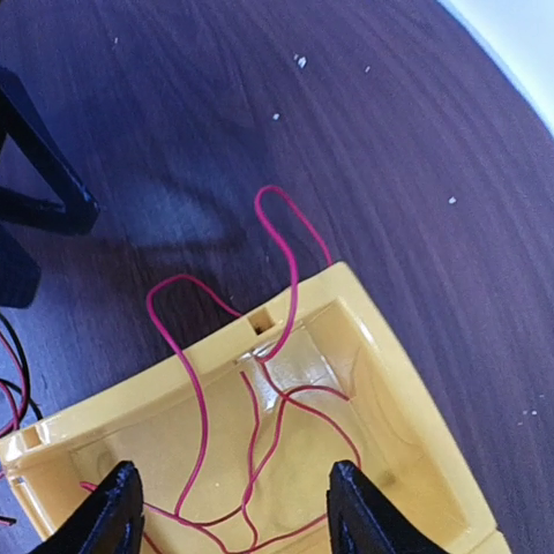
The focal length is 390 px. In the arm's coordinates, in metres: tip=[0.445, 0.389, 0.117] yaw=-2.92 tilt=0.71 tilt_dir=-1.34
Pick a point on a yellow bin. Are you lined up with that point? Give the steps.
Yellow bin: pixel (432, 464)
Where the gripper would land if lowered vertically: (236, 440)
Error right in the image: about 0.067 m
Error up in the image: about -0.006 m
Image right, in the arm's axes = (cos(yaw), sin(yaw)) = (cos(-2.92), sin(-2.92)) = (-0.976, -0.220)
Image up, in the arm's axes = (-sin(yaw), cos(yaw)) = (0.220, -0.976)
Move = error right * image right + error up * image up = 0.067 * (-0.976, -0.220) + (-0.006) * (0.220, -0.976) = (-0.067, -0.009) m
Target = tip + move = (0.445, 0.389) + (-0.067, -0.009) = (0.378, 0.380) m
Length of the move = sqrt((-0.067)^2 + (-0.009)^2) = 0.068 m
Lined up (within 0.02 m)? 0.068 >= 0.02, so no
